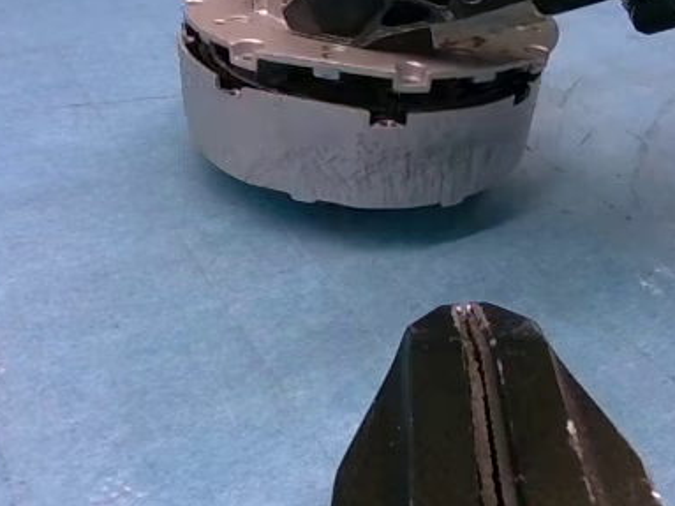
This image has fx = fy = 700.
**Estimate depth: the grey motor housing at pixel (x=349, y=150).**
The camera is 15.1 centimeters from the grey motor housing at pixel (x=349, y=150).

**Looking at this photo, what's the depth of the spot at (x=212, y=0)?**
About 16.9 centimeters.

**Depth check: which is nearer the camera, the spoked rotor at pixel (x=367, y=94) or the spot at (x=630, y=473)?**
the spot at (x=630, y=473)

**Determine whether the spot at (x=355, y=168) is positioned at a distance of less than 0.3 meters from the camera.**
yes

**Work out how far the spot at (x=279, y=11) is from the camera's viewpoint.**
16.4 centimeters, roughly.

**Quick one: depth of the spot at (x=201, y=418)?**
It's 12.2 centimeters away.

